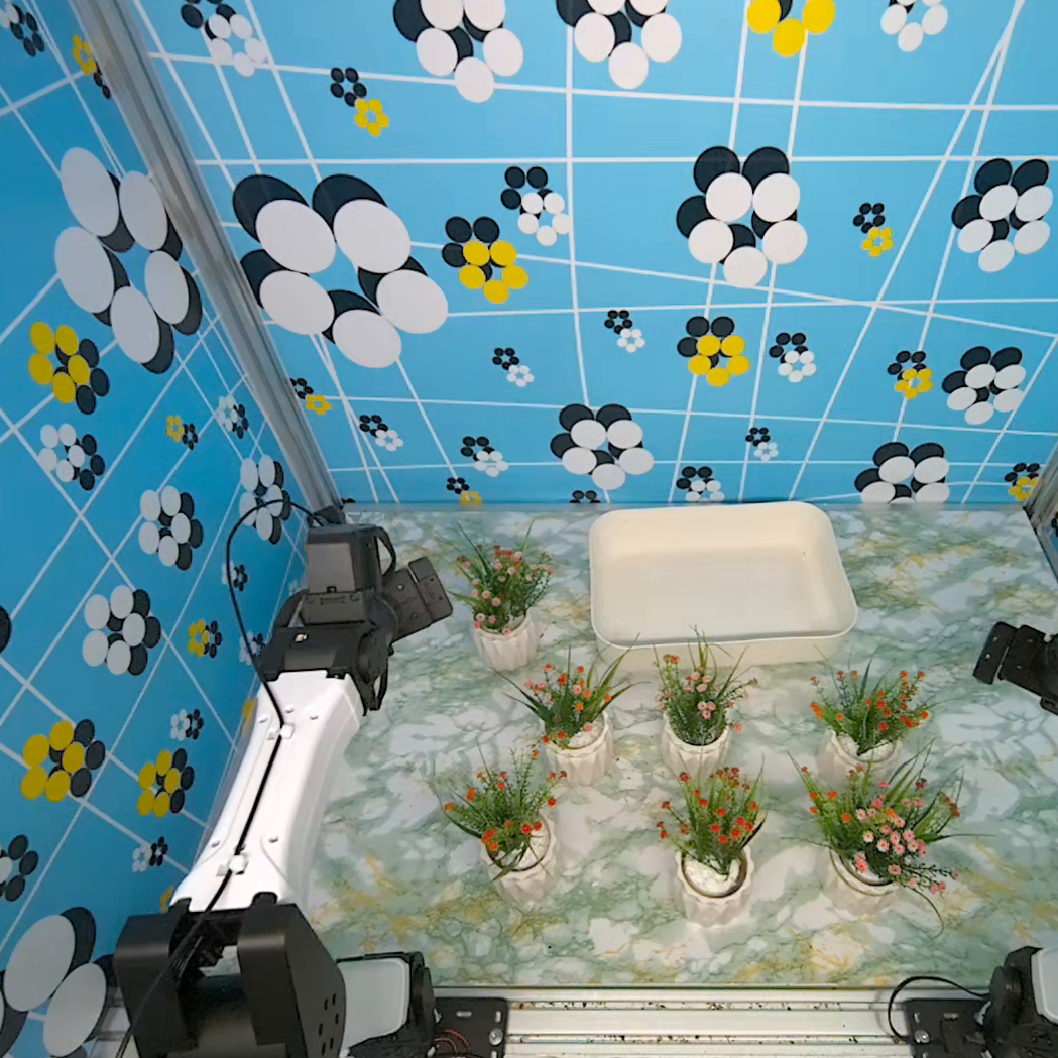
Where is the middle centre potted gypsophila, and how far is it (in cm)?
(698, 695), 85.9 cm
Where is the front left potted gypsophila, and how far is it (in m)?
(509, 812), 0.787 m
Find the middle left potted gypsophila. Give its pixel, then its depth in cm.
(572, 702), 85.0 cm
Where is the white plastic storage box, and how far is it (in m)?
(769, 581), 1.151 m
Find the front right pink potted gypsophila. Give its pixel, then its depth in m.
(879, 831), 0.734 m
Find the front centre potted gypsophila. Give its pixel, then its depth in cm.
(716, 822), 74.4 cm
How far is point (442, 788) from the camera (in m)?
0.928
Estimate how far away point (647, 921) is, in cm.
82.7
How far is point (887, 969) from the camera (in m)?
0.796
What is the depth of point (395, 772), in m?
0.942
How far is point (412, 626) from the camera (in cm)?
75.1
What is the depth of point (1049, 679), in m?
0.725
